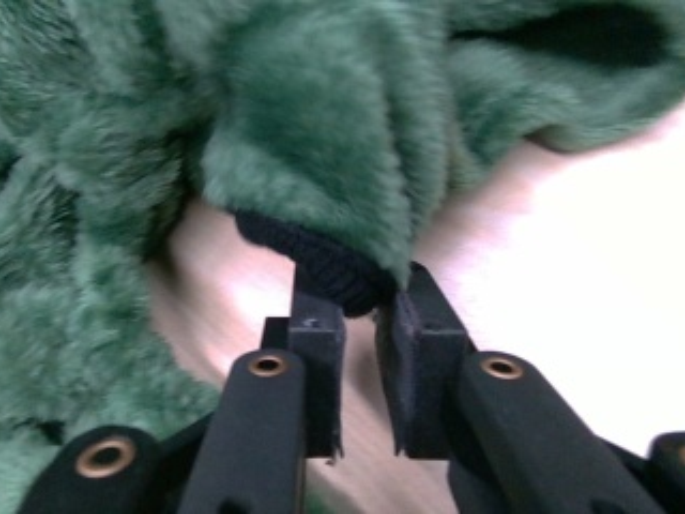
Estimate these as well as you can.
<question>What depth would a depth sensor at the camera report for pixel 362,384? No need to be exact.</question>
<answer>0.12 m</answer>
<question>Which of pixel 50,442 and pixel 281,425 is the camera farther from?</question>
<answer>Pixel 50,442</answer>
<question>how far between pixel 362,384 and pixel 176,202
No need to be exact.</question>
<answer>0.08 m</answer>
